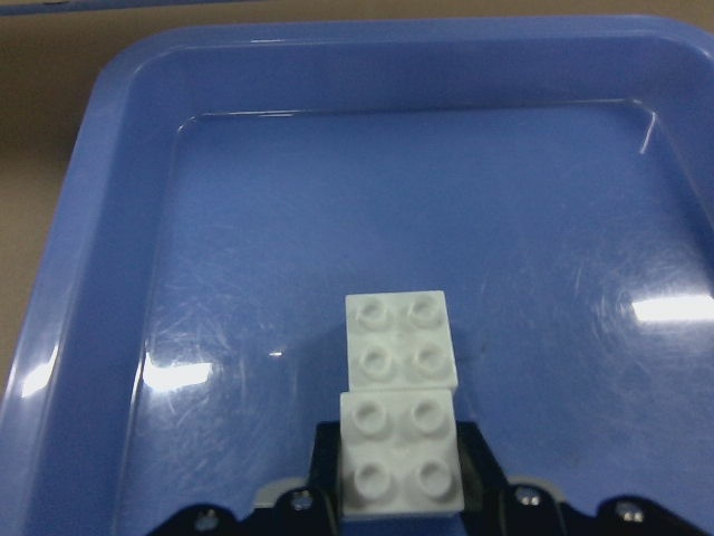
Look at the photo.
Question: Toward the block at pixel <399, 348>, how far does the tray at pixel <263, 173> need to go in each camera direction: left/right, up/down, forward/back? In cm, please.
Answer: 5.4 cm right, 6.4 cm down and 6.3 cm back

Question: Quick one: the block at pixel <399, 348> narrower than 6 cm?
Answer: Yes

